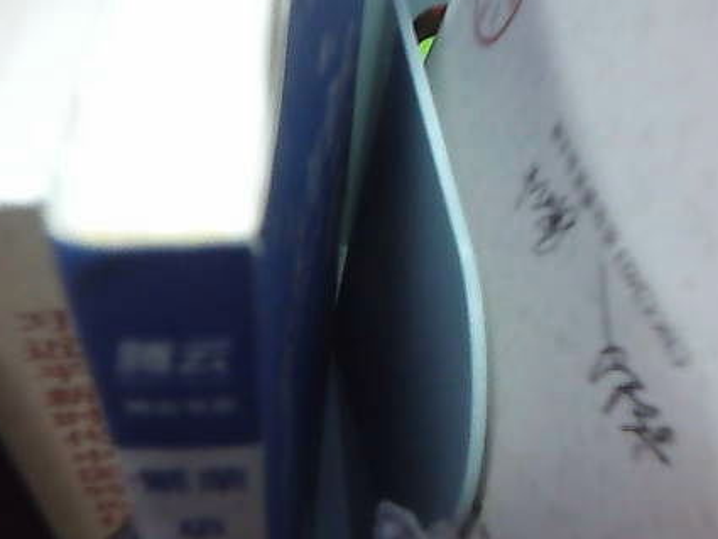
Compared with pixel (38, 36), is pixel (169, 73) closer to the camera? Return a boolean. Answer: True
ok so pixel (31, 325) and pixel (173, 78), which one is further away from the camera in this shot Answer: pixel (31, 325)
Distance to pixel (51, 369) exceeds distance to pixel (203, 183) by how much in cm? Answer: 4.1
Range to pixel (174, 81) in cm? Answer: 7.3
